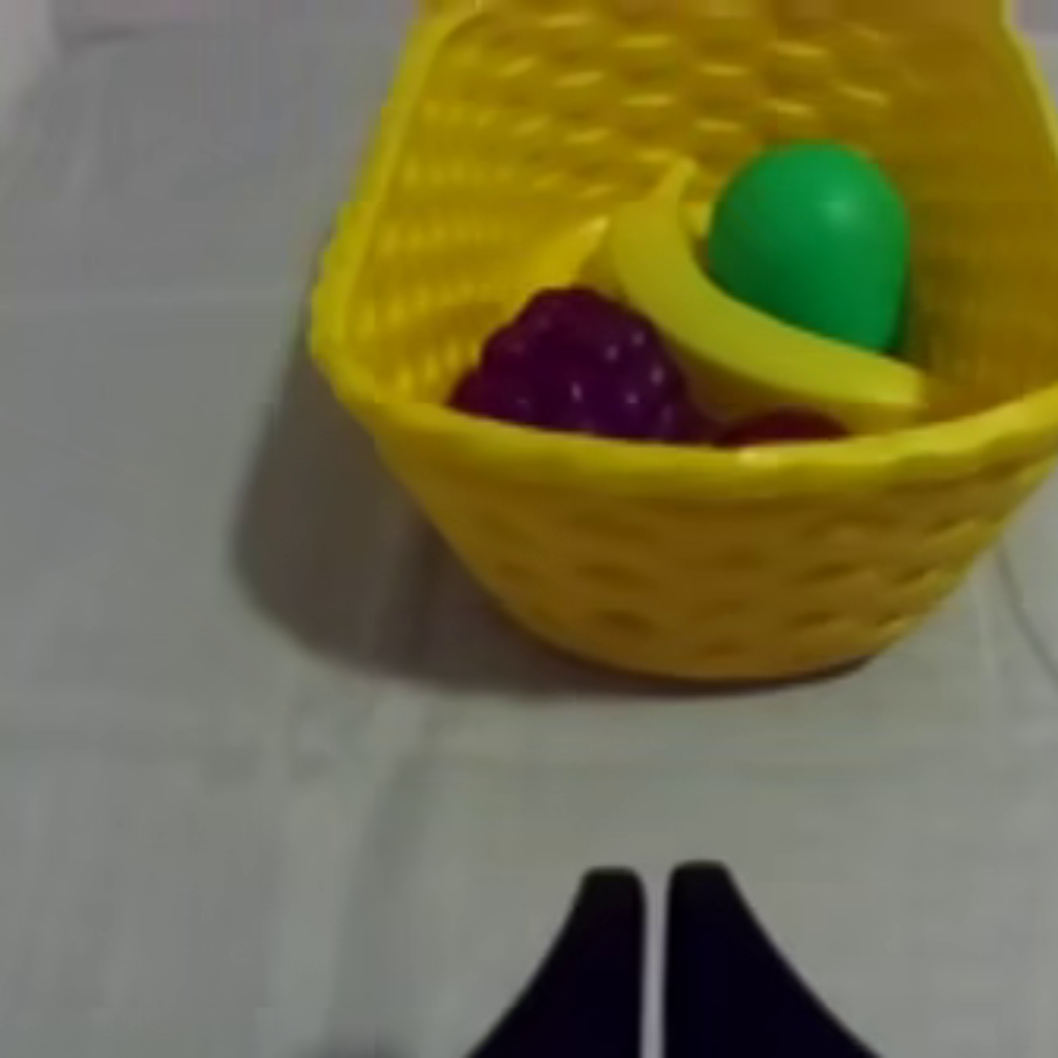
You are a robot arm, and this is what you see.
Prompt: Would pushing the banana to the left, as seen from the camera, move it toward the grapes at (577,363)?
Response: yes

Prompt: Suppose the image is cut down the middle and the two halves trade places. Would the banana then sit in the left-hand half?
Response: yes

Prompt: Sweeping the green pear farther from the grapes at (577,363): fingers go on which side of the green pear, right or left, in the camera view?
Response: left

Prompt: Measuring x from the photo's centre, increasing to the right, is the green pear's horizontal error positive or negative?
Response: positive

